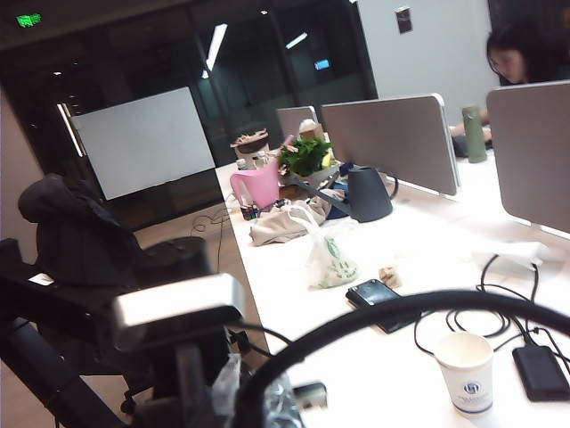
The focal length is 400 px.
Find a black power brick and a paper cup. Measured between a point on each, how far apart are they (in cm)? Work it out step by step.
Black power brick: at (541, 372), depth ≈ 56.1 cm
Paper cup: at (467, 370), depth ≈ 51.5 cm
Offset in the image plane ≈ 12.5 cm
Depth offset = 56.1 − 51.5 = 4.6 cm
Straight-line distance = √(offset in the image plane² + depth offset²) = √(12.5² + 4.6²) = 13.3 cm
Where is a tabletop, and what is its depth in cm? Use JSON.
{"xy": [391, 374], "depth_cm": 67.0}
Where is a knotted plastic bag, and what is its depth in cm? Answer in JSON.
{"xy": [327, 258], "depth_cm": 100.7}
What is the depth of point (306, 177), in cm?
170.6
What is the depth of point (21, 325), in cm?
47.4
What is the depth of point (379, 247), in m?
1.14
